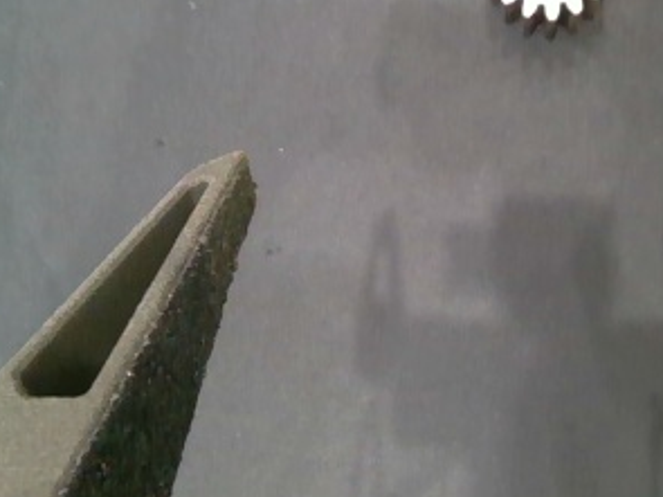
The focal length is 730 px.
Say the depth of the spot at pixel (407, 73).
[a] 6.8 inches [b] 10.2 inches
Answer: [b] 10.2 inches
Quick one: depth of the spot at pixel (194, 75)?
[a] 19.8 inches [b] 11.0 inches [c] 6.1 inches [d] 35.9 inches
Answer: [b] 11.0 inches
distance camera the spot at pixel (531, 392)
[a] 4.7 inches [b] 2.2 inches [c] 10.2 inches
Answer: [c] 10.2 inches
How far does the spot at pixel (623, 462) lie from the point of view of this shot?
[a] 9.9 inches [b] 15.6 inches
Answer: [a] 9.9 inches
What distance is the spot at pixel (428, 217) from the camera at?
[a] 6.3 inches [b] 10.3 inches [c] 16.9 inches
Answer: [b] 10.3 inches
